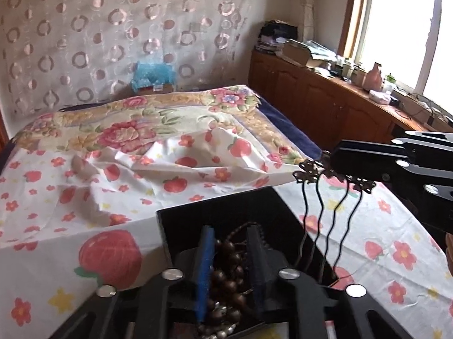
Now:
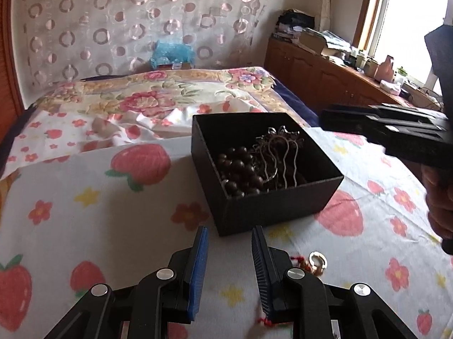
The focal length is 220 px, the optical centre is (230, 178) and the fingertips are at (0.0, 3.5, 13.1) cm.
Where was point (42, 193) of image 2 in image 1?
[19, 289]
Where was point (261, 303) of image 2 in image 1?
out of view
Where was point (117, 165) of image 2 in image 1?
[85, 260]
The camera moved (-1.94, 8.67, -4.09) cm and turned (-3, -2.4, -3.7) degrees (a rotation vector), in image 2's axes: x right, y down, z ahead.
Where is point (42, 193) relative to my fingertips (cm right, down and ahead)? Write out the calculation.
Match in image 1: (19, 289)
Lens distortion: too large to triangulate
Estimated depth ≈ 19.0 cm
Right of the camera ≈ -22.5 cm
Down from the camera ≈ 1.9 cm
From the fingertips = (right, down, depth) − fingertips = (-22.5, 1.9, 19.0) − (0.0, 3.5, 13.1) = (-22.5, -1.6, 5.9) cm
Would closing now pinch that exact spot? no
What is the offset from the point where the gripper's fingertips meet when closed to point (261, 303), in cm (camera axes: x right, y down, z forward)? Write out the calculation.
Match in image 1: out of view, so can't triangulate
Estimated depth ≈ 15.7 cm
Right of the camera ≈ 2.5 cm
Down from the camera ≈ 10.2 cm
From the fingertips = (right, down, depth) − fingertips = (2.5, 10.2, 15.7) − (0.0, 3.5, 13.1) = (2.5, 6.7, 2.6) cm
Would closing now pinch that exact spot? no
